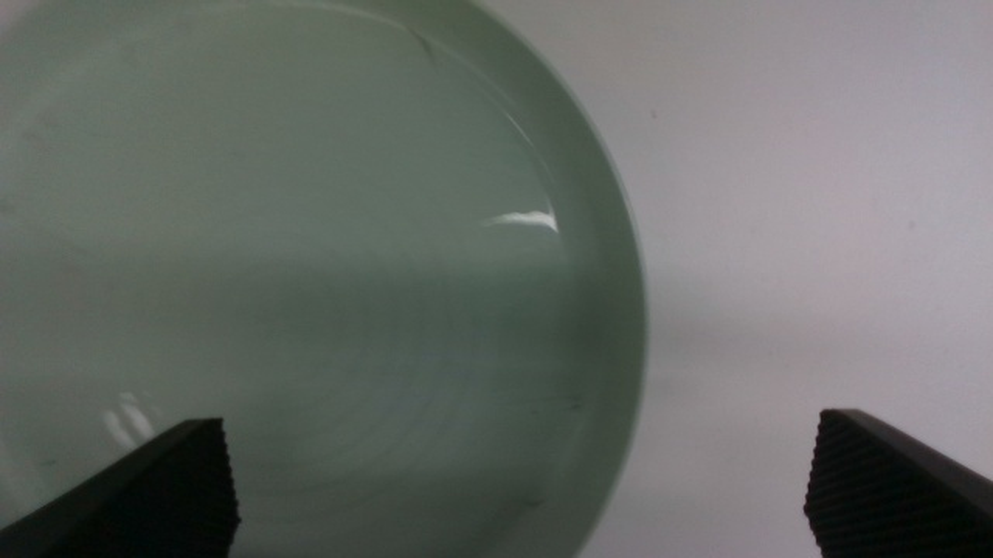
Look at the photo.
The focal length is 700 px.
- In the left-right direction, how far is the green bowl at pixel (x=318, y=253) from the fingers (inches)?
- 2.2 inches left
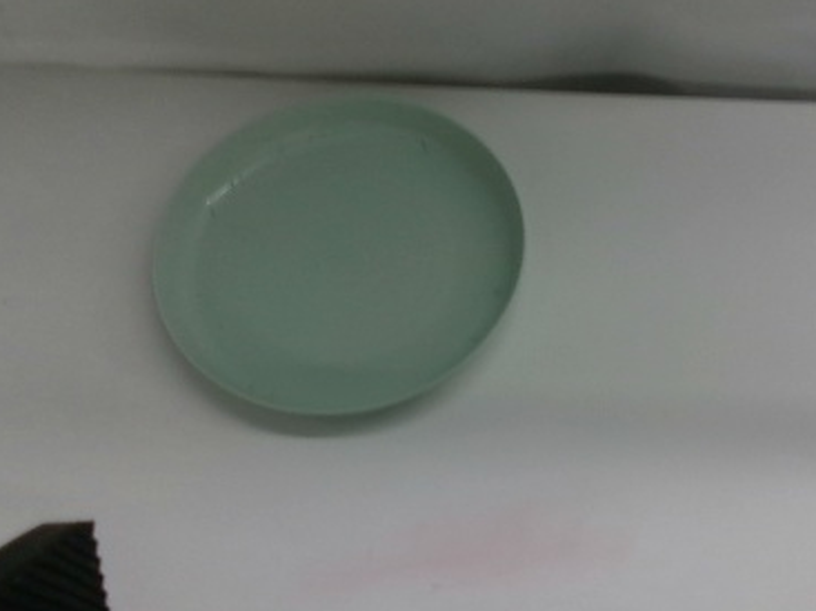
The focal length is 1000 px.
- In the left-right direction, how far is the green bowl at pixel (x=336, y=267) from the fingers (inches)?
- 3.5 inches left
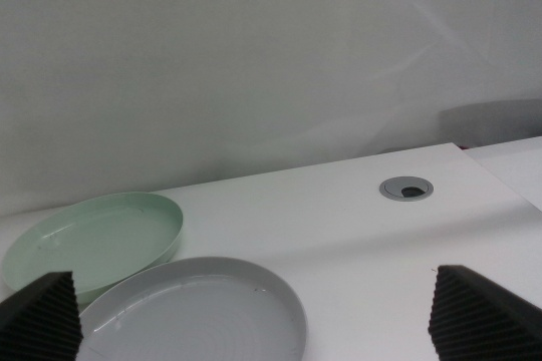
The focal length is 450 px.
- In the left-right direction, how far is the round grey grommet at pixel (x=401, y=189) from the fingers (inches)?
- 7.0 inches right
